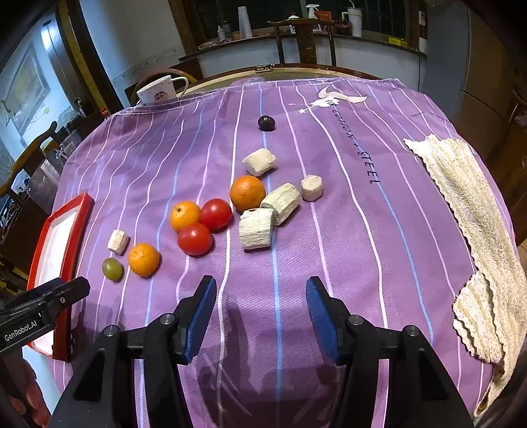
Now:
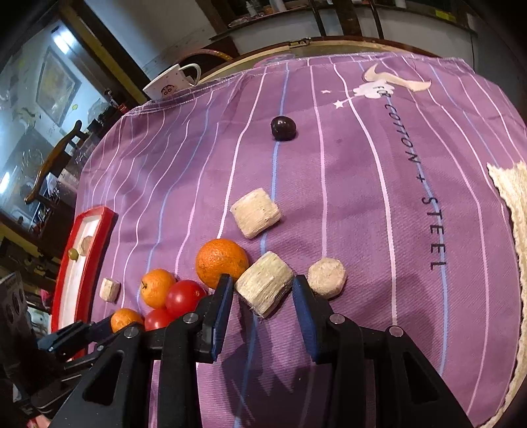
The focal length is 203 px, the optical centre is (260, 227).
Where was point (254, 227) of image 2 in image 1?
[263, 166]
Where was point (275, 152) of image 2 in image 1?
[264, 135]
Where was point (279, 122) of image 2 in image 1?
[265, 118]
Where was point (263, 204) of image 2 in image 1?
[267, 154]
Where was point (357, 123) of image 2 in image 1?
[315, 120]
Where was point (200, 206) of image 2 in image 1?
[213, 166]
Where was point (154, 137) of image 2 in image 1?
[145, 134]
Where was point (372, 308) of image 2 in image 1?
[342, 199]
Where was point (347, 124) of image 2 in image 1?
[308, 121]
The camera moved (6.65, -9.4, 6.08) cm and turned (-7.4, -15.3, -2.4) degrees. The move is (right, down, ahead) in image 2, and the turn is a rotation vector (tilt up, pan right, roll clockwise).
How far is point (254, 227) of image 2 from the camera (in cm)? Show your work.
Match in image 1: (263, 166)
Lens distortion: small
Corrected for the turn = (263, 166) rotated by (7.4, 15.3, 2.4) degrees = (324, 134)
Parallax in y = 134 - 227 = -93 px
Pixels from centre = 134 - 227 = -93 px
Depth = (focal length * move down - pixels from centre * move ahead) / parallax = (203 * (-9.4) - (-93) * 6.08) / (-93) = (-1908.2 - (-565.44)) / (-93) = -1342.76 / (-93) = 14.4 cm
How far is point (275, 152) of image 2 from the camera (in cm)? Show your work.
Match in image 1: (264, 135)
Lens distortion: too large to triangulate
Estimated depth ≈ 18.6 cm
